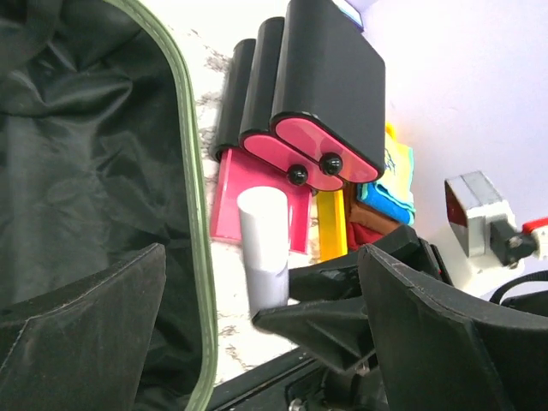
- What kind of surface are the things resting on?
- They are on a pale surface with a marble-like pattern.
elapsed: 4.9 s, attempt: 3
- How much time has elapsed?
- 4.9 s
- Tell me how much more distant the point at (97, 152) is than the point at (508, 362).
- Roughly 0.303 m
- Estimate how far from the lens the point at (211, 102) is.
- Roughly 0.504 m
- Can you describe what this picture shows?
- A robot's gripper is near a white cylinder, with black and pink containers, folded cloths and a dark fabric bin with a green rim around it.
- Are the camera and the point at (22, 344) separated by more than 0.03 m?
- Yes
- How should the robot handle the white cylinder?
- Grip it gently around its sides and keep it upright.
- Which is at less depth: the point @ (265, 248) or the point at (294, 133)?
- The point @ (265, 248)
